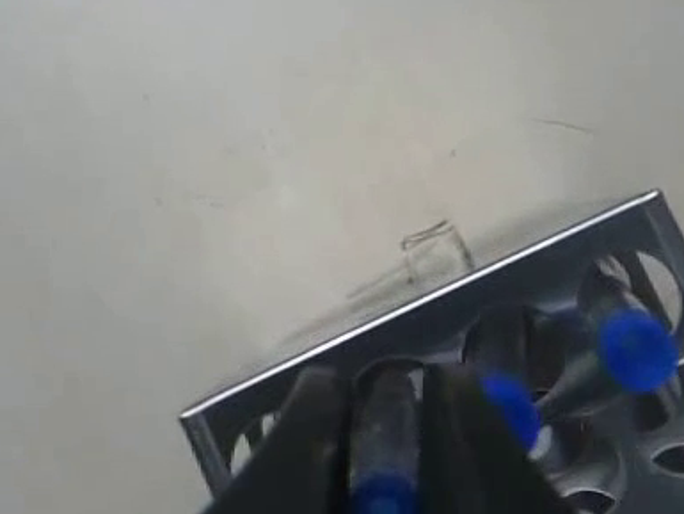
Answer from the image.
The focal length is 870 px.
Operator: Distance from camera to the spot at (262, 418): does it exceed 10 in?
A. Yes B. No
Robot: B
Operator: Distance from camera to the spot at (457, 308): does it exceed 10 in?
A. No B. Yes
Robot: A
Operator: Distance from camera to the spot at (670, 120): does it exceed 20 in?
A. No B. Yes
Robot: A
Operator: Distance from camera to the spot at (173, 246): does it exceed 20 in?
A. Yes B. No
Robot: B
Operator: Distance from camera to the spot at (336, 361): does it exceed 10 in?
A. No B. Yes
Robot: A
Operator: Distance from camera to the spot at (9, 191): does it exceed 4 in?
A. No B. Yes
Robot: B
